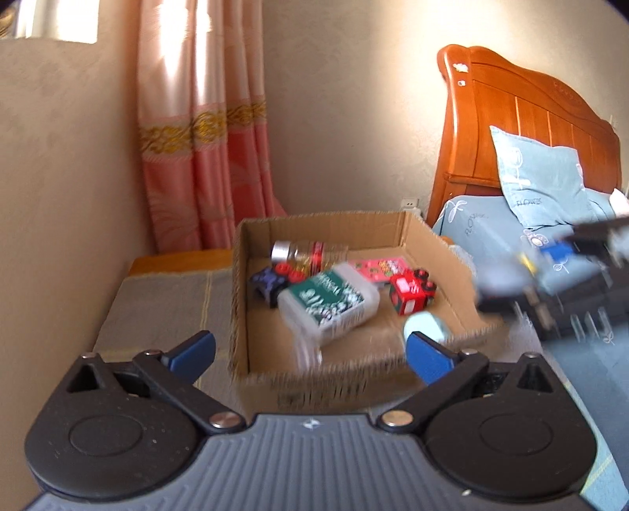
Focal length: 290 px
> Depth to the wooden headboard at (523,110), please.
Approx. 884 mm.
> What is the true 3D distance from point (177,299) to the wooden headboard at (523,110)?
Approx. 1403 mm.
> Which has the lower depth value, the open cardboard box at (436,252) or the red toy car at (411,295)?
The red toy car.
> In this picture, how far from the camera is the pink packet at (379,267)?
Approx. 379 mm.
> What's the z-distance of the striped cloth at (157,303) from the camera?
Approx. 335 mm.
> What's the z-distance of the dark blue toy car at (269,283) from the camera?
Approx. 320 mm.
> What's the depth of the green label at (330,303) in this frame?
Approx. 273 mm.
